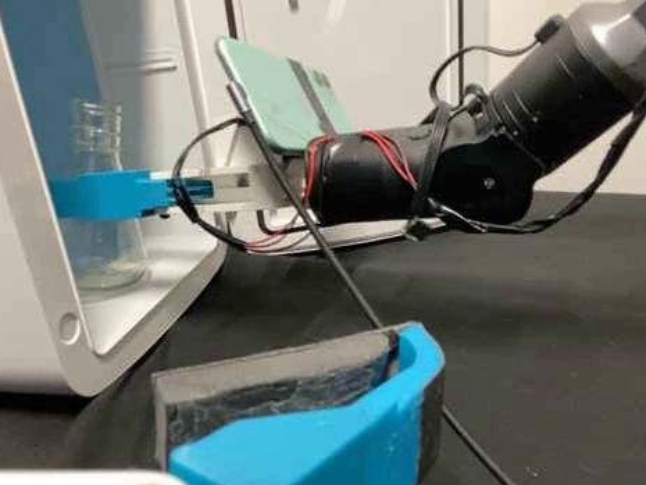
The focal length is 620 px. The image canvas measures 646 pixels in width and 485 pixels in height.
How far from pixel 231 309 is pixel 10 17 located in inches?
10.20

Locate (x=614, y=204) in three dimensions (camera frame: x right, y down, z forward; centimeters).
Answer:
(30.1, -3.8, 64.7)

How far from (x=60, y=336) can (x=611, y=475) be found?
30.0cm

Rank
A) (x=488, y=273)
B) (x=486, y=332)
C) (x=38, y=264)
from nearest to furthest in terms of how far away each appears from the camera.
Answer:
(x=38, y=264) → (x=486, y=332) → (x=488, y=273)

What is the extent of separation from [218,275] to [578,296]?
12.08 inches

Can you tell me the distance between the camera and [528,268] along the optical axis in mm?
522

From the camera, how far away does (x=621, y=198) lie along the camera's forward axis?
0.663 metres

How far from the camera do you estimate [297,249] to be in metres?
0.601

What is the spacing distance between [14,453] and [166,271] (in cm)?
20.1

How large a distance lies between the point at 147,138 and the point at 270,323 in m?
0.208

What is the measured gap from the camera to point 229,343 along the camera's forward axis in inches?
17.69

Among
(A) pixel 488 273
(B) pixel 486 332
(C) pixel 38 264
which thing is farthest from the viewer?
(A) pixel 488 273

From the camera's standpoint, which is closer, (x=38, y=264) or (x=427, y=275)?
(x=38, y=264)

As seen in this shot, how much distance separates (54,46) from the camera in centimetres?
49.5

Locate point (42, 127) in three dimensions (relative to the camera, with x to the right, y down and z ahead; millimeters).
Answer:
(-209, -85, 478)

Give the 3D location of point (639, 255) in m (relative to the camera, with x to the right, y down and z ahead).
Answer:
(0.266, 0.011, 0.524)

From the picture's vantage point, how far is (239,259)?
0.608 meters

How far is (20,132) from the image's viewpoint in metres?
0.333

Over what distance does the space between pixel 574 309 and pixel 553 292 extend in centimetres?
3.1

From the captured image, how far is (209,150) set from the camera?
0.559m

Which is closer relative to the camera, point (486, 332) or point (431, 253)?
point (486, 332)

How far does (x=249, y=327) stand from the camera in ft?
1.541
